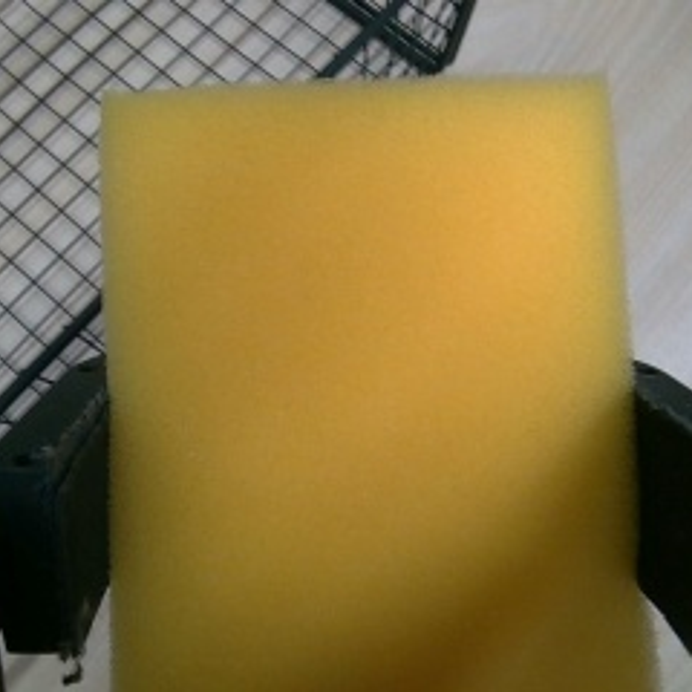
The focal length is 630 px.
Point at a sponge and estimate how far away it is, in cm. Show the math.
Position in the image: (361, 390)
Endpoints: (110, 395), (629, 383)
Span in pixels = √((629 - 110)² + (395 - 383)²) = 519 px
Real span ≈ 6.2 cm
Distance = focal length · real span / span in pixels = 630 · 6.2 / 519 = 7.5 cm
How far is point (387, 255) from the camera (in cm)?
7.2
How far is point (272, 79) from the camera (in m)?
0.238
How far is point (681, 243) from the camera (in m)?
0.224
